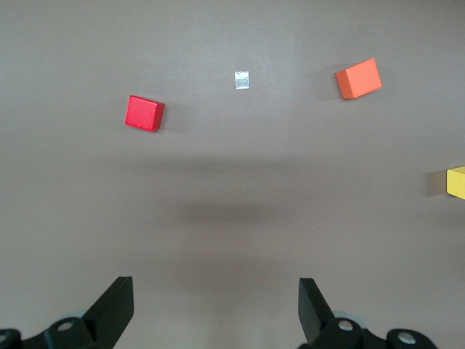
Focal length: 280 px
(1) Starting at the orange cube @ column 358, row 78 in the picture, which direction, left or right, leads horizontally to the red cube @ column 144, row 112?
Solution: left
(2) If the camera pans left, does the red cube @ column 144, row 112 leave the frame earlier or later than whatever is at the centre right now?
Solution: later
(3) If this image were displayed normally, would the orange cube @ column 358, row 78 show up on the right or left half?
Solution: right
